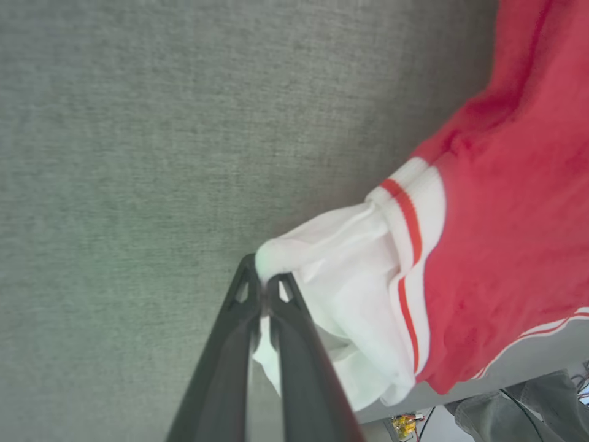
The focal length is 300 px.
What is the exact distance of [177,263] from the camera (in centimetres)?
10.7

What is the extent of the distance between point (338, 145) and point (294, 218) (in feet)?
0.102

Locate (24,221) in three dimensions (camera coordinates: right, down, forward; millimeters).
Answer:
(-85, 0, 85)

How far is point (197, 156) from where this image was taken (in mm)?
94

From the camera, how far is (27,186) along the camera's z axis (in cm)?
8.2

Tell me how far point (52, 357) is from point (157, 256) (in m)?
0.061

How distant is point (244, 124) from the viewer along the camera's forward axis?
95 mm

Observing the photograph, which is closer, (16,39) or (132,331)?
(16,39)

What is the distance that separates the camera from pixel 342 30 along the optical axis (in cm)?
9.2

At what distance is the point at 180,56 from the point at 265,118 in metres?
0.031

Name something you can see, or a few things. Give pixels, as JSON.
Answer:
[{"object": "white sleeve", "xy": [349, 276]}]

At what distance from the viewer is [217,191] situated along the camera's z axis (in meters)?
0.101

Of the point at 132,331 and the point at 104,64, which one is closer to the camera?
the point at 104,64

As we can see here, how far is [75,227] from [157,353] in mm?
65

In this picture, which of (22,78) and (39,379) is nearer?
(22,78)

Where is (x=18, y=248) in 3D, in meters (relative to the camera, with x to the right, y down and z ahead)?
(-0.090, 0.009, 0.088)

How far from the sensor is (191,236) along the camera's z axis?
0.104 m

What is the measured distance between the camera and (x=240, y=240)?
0.111 m
